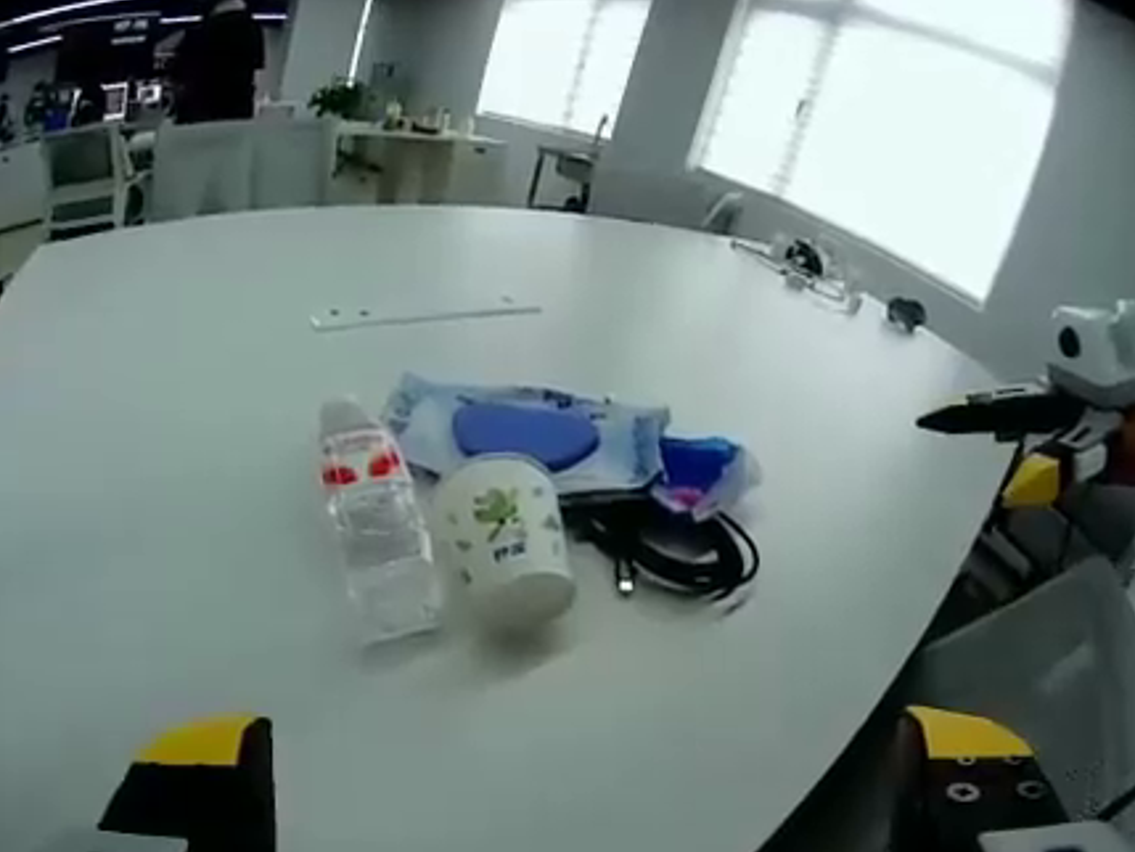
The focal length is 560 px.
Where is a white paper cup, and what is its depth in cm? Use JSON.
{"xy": [511, 543], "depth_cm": 27.6}
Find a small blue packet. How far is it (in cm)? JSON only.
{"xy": [697, 472], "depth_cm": 40.2}
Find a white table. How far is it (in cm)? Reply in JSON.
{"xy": [120, 459], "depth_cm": 30.3}
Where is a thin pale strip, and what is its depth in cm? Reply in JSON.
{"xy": [424, 316], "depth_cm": 59.7}
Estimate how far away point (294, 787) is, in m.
0.19
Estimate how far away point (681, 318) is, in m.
0.81
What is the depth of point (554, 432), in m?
0.41
